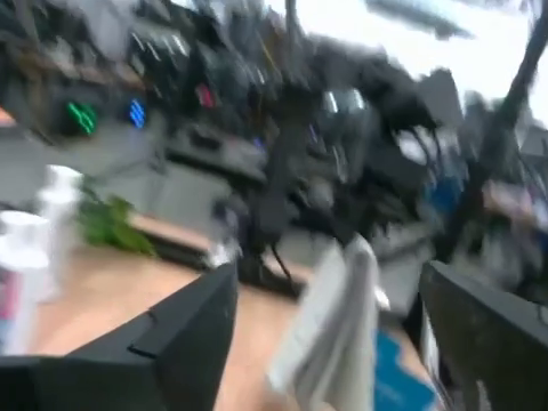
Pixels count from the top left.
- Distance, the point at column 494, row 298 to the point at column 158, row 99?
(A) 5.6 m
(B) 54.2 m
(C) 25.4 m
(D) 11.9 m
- A
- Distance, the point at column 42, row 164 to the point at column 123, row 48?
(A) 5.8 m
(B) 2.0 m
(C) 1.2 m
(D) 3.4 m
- B
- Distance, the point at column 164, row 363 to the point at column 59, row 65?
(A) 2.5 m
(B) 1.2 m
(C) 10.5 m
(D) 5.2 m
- D
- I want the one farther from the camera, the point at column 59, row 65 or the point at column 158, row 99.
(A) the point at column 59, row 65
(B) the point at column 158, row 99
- B
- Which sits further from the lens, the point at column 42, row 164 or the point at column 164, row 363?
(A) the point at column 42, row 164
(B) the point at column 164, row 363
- A
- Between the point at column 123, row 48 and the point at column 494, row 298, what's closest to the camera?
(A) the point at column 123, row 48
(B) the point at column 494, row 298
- B
